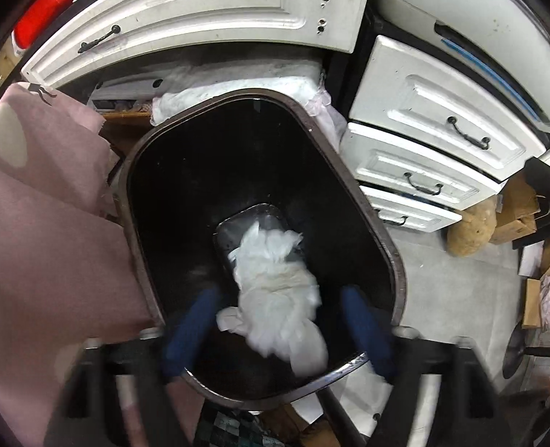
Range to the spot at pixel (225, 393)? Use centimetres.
It's roughly 14 centimetres from the lens.
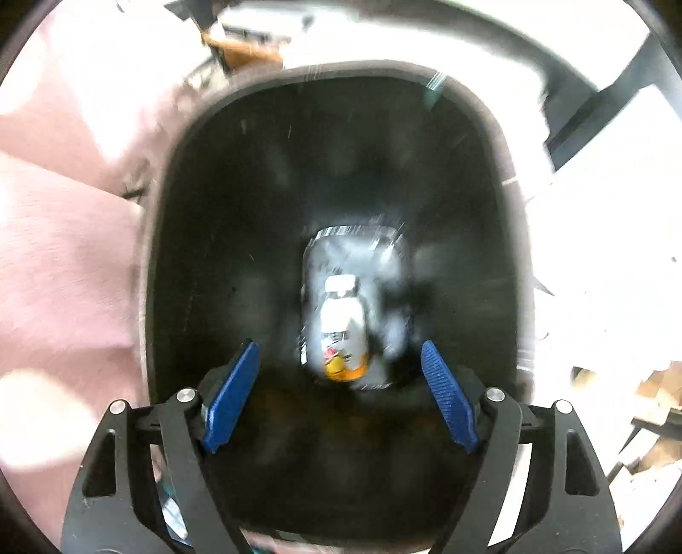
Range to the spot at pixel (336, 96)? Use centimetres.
It's roughly 14 centimetres from the lens.
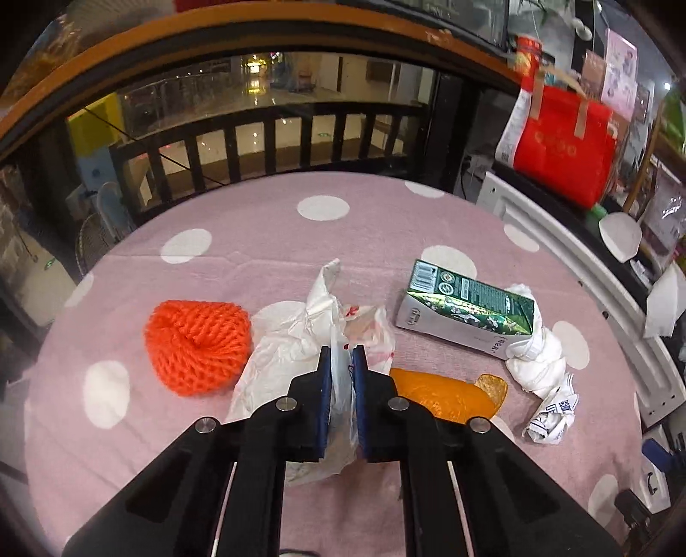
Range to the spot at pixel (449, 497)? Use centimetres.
It's roughly 4 centimetres from the lens.
